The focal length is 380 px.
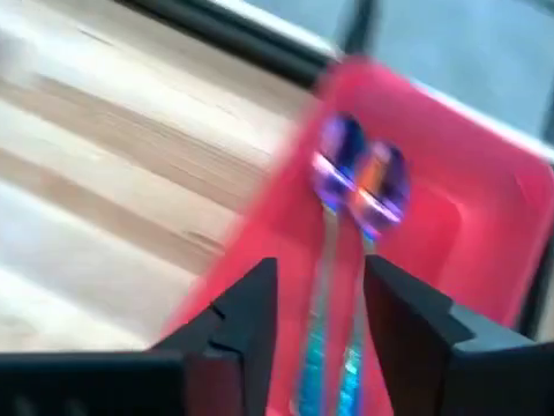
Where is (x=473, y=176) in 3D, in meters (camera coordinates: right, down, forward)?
(0.114, -0.018, 0.213)

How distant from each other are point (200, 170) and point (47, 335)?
126 millimetres

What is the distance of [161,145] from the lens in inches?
9.47

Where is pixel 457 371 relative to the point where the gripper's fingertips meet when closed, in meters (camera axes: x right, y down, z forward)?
(0.014, 0.007, -0.052)

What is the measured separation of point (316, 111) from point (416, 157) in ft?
0.266

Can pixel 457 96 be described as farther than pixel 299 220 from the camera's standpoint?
Yes

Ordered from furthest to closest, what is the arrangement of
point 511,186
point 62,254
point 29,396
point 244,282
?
point 62,254, point 511,186, point 244,282, point 29,396

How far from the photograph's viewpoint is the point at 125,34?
0.257 m

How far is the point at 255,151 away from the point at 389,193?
0.289ft

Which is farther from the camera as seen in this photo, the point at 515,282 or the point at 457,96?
the point at 457,96

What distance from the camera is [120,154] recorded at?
237 mm

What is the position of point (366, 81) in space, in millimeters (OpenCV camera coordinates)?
(46, -65, 190)

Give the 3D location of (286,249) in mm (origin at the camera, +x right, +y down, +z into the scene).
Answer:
(6, 25, 229)

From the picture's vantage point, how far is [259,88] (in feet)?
0.837

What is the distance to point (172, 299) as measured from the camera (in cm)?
21.8

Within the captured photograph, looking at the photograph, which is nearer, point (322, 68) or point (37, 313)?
point (37, 313)

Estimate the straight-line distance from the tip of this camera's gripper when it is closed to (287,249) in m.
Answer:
0.120

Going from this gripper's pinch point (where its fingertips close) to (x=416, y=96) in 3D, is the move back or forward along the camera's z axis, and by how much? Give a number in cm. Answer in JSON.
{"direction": "forward", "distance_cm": 8.1}

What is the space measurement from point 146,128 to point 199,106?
0.121ft

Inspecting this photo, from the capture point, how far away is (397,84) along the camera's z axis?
0.189m

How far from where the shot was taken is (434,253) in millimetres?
233

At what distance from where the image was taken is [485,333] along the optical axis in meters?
0.062

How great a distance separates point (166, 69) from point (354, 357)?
8.59 inches

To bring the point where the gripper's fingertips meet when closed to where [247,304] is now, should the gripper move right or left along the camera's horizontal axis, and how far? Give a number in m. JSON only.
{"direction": "left", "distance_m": 0.019}

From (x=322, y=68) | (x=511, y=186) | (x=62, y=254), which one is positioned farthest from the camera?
(x=322, y=68)

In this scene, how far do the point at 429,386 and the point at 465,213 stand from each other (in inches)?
7.89

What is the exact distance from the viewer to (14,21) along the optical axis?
9.98 inches
